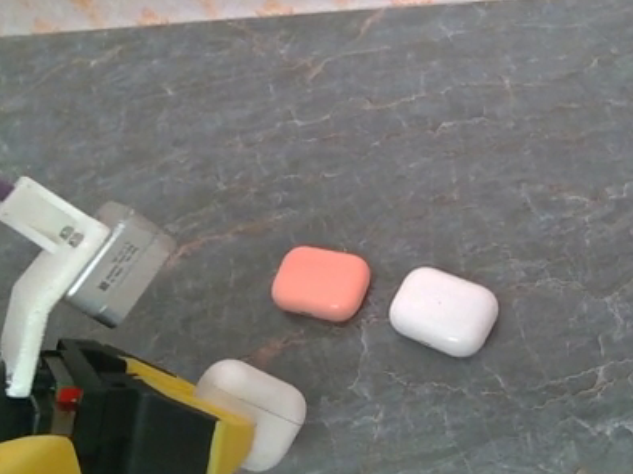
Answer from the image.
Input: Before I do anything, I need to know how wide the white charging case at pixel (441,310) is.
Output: 5.9 cm or so.
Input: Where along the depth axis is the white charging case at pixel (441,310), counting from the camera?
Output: Roughly 35.8 cm.
